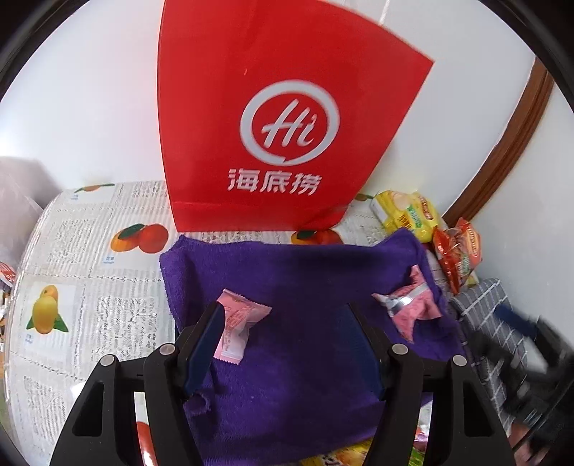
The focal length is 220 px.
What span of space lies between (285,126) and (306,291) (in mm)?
171

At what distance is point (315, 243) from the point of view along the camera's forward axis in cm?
30.2

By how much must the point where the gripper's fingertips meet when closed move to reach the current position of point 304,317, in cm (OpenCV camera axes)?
(2.3, 3.8, 9.4)

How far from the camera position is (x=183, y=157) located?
17.2 cm

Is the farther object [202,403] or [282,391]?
[282,391]

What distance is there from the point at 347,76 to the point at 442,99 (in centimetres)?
28.4

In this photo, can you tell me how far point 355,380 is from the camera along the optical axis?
0.630 ft

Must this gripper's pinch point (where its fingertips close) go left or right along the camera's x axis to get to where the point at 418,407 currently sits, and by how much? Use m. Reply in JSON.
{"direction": "right", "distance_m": 0.040}

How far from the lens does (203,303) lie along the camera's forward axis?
0.203 meters

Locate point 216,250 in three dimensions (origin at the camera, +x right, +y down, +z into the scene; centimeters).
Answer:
(-6.6, 0.2, 21.3)

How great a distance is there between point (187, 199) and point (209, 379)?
0.180 metres

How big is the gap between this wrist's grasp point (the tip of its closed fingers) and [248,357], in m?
0.094

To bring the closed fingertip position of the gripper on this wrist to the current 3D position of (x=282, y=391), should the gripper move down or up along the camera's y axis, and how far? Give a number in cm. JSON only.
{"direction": "down", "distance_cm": 9.8}

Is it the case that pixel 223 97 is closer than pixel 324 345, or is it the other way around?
pixel 223 97

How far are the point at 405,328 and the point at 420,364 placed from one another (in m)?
0.187

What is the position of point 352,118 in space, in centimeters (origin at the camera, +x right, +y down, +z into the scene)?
(6.1, -11.4, 16.3)

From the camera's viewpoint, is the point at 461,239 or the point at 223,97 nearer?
the point at 223,97

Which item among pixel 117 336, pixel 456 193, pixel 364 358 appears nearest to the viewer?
pixel 364 358

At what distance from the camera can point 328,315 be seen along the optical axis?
0.232 meters

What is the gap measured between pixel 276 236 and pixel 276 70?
0.204m

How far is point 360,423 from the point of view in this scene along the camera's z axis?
0.155 m

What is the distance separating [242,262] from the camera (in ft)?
0.733

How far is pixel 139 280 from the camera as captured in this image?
204 millimetres

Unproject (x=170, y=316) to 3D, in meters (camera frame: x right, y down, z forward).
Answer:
(-0.112, 0.068, 0.193)

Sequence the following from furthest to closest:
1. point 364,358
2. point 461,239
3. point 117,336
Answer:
point 461,239
point 117,336
point 364,358

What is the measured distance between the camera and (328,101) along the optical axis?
14.7cm

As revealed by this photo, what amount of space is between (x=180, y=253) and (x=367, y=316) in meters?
0.219
